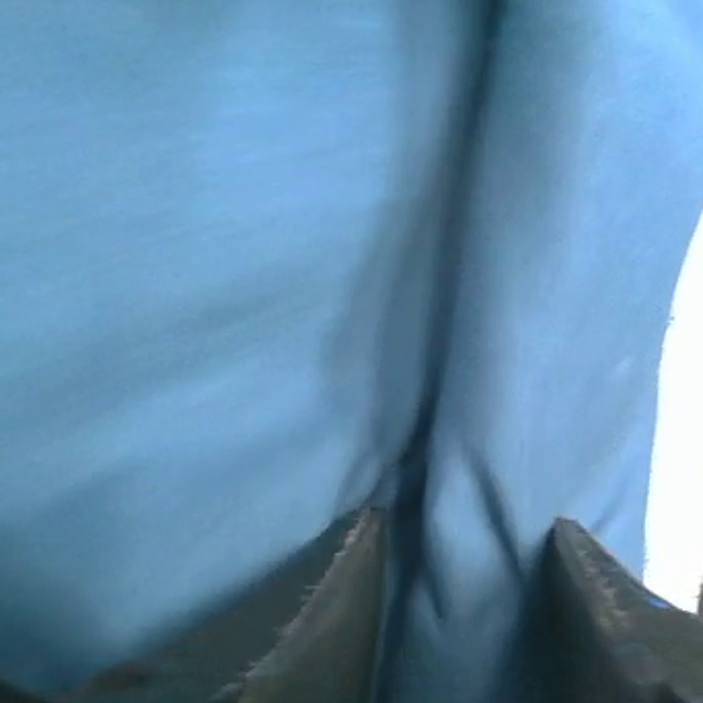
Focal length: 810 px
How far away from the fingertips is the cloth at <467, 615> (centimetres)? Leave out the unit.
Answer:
2.0
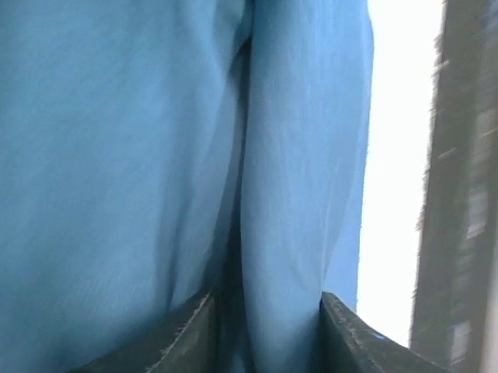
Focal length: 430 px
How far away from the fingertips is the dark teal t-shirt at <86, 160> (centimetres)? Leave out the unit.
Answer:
7.3
